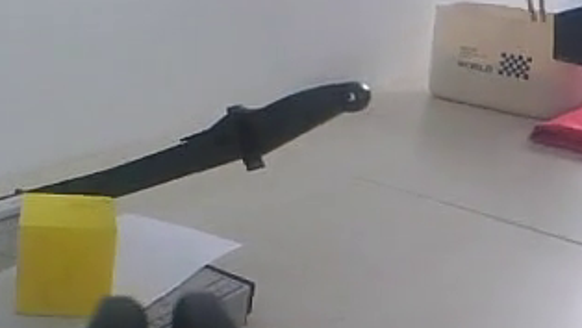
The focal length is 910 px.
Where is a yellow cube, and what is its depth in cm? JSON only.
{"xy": [67, 230], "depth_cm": 56.5}
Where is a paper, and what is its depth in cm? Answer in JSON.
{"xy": [158, 256], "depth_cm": 67.0}
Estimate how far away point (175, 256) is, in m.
0.672
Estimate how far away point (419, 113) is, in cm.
136.9
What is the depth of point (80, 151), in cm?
101.6
